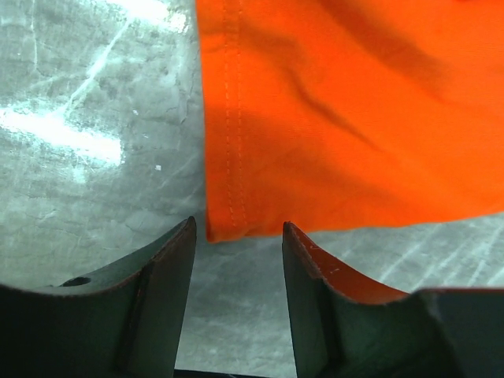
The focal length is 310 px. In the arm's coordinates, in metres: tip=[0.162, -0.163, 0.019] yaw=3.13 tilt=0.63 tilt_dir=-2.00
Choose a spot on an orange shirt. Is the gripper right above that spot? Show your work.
Orange shirt: pixel (338, 118)
Spot straight below the gripper: (233, 219)
Gap right in the picture ≈ 0.053 m
Gap up in the picture ≈ 0.050 m
Picture right, in the arm's axes = (cos(yaw), sin(yaw)) = (cos(3.13), sin(3.13)) = (-1.000, 0.012)
Picture up, in the arm's axes = (-sin(yaw), cos(yaw)) = (-0.012, -1.000)
Move = gap right * picture right + gap up * picture up = 0.053 * (-1.000, 0.012) + 0.050 * (-0.012, -1.000) = (-0.054, -0.049) m
Goal = tip + move = (0.162, -0.163) + (-0.054, -0.049) = (0.108, -0.212) m
Distance to move = sqrt((-0.054)^2 + (-0.049)^2) = 0.073 m
Lined up (within 0.02 m)? 0.073 >= 0.02, so no
